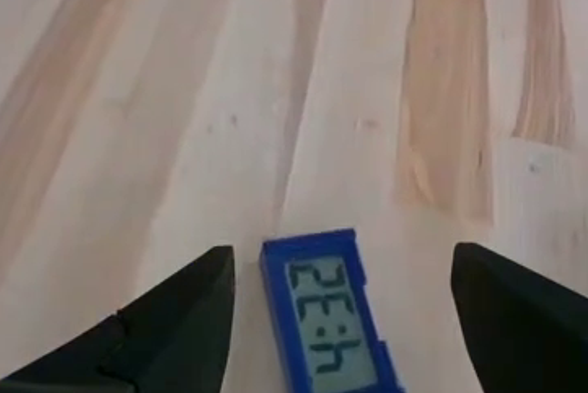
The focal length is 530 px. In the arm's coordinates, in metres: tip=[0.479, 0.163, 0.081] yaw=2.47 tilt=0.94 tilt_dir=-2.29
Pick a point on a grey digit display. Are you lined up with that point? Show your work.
Grey digit display: pixel (334, 343)
Where the gripper would land if lowered straight down: (324, 370)
Gap right in the image ≈ 0.004 m
Gap up in the image ≈ 0.010 m
Image right, in the arm's axes = (cos(yaw), sin(yaw)) = (cos(2.47), sin(2.47)) = (-0.783, 0.622)
Image up, in the arm's axes = (-sin(yaw), cos(yaw)) = (-0.622, -0.783)
Move = gap right × image right + gap up × image up = 0.004 × (-0.783, 0.622) + 0.010 × (-0.622, -0.783) = (-0.009, -0.005) m
New position = tip + move = (0.479, 0.163) + (-0.009, -0.005) = (0.470, 0.158) m
Length of the move = √((-0.009)² + (-0.005)²) = 0.010 m
Lined up (within 0.02 m)? 0.010 < 0.02, so yes
